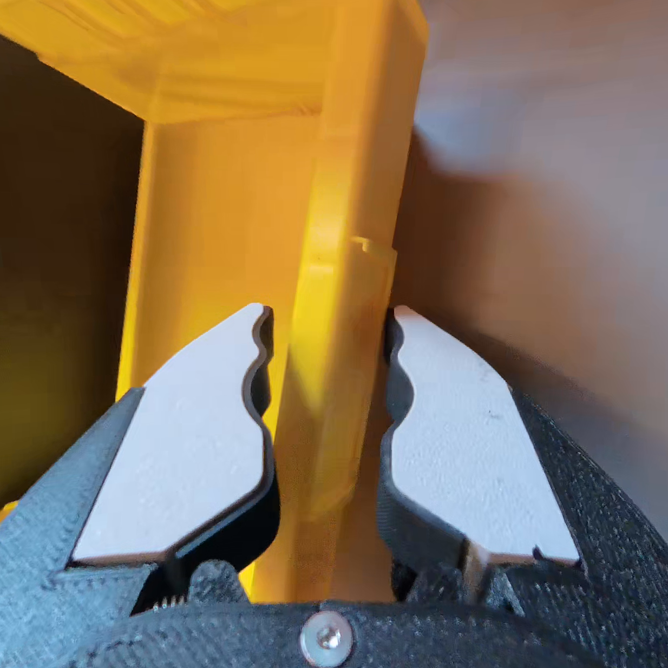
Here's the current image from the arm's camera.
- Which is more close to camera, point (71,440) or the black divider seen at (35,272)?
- the black divider seen at (35,272)
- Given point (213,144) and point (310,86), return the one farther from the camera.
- point (213,144)
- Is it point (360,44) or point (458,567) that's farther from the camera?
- point (360,44)
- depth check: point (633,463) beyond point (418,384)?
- yes
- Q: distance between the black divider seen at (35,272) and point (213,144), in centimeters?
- 9.3 centimetres
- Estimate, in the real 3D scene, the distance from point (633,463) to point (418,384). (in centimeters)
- 7.7 centimetres
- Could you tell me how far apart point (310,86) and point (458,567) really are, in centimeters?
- 15.0 centimetres
